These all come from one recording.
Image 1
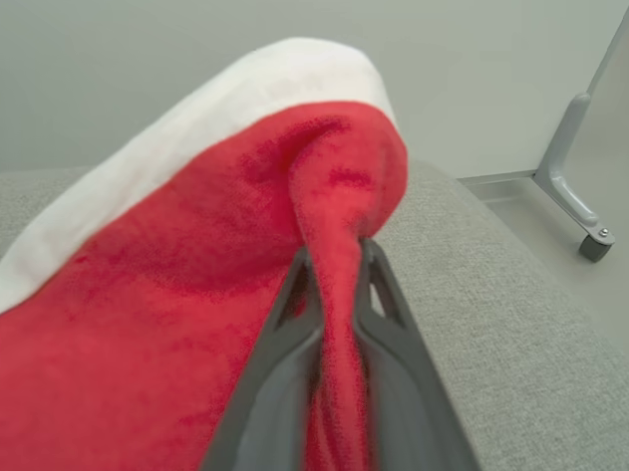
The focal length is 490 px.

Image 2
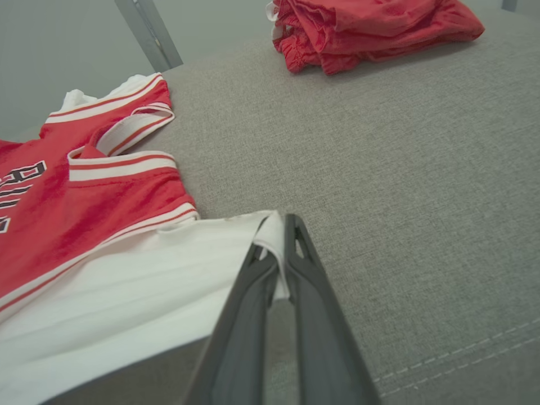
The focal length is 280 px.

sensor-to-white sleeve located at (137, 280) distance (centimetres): 14
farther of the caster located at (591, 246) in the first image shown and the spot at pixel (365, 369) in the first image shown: caster located at (591, 246) in the first image shown
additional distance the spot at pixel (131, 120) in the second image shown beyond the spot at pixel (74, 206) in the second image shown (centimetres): 8
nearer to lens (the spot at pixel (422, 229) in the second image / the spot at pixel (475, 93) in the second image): spot at pixel (422, 229) in the second image
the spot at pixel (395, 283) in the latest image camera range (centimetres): 13
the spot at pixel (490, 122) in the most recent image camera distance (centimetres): 17
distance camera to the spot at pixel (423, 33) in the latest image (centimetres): 22
